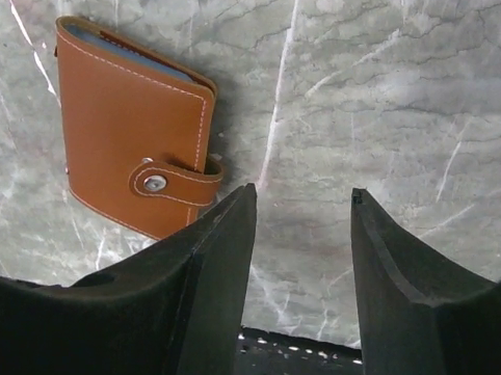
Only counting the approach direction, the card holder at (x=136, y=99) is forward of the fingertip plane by 5.1 centimetres.
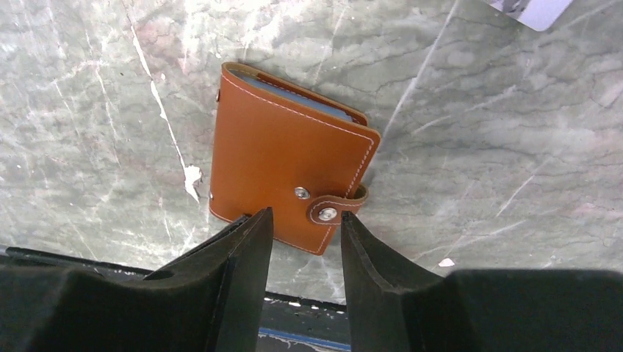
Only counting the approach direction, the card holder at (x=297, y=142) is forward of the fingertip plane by 2.7 centimetres.
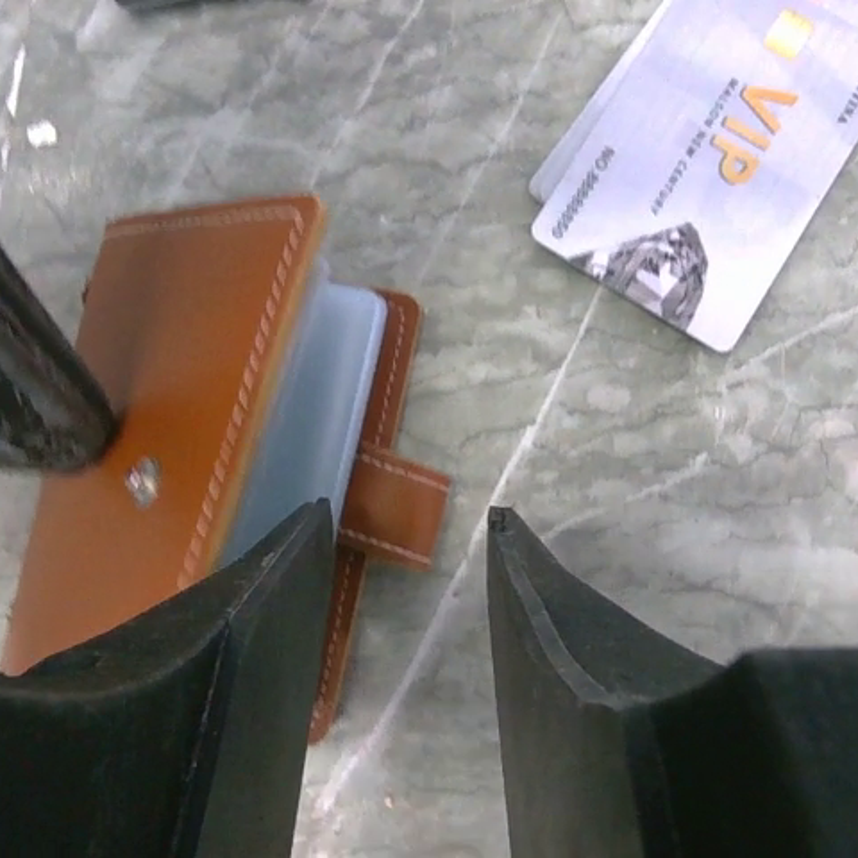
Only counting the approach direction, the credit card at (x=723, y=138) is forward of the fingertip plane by 8.7 centimetres.
